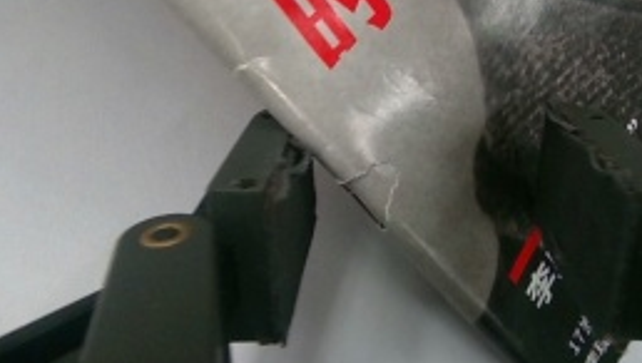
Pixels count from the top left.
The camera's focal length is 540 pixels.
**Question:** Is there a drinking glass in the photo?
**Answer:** No, there is no drinking glass in the photo.

**Question:** i need the depth for point (155, 140)
Measure in millimeters. Tell me briefly.
**Answer:** I'd estimate 127 mm.

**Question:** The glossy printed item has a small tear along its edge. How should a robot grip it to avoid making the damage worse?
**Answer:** Gently, away from the tear

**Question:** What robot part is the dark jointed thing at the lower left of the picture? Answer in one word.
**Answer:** Gripper

**Question:** How far away does the magazine located at (561, 13) sit from the point where this was shot? Measure in millimeters. Tell me briefly.
**Answer:** Roughly 89 mm.

**Question:** Guess how far point (292, 16) is from the lens. Measure in millimeters. Tell me briefly.
**Answer:** It's 75 mm away.

